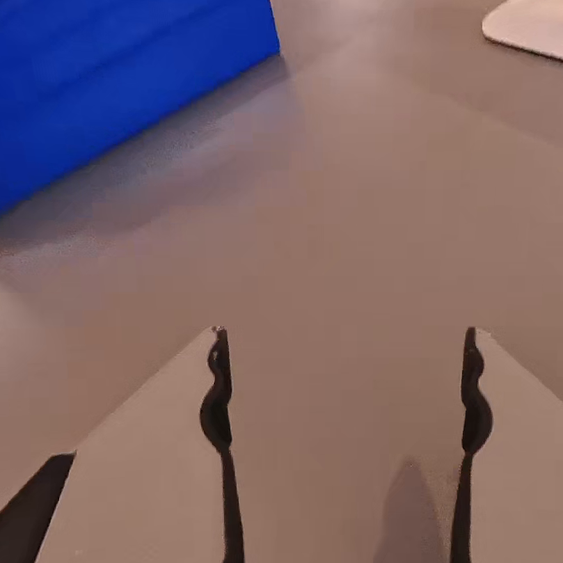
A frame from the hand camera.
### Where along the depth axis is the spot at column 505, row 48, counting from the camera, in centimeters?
Around 38.4 cm.

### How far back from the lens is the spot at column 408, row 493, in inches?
Around 7.3 in.

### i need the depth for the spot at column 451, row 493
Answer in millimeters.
179 mm from the camera.

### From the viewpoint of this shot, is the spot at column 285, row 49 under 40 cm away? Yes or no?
no

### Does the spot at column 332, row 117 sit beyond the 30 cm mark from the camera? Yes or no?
yes

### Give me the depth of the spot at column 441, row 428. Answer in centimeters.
About 19.9 cm.

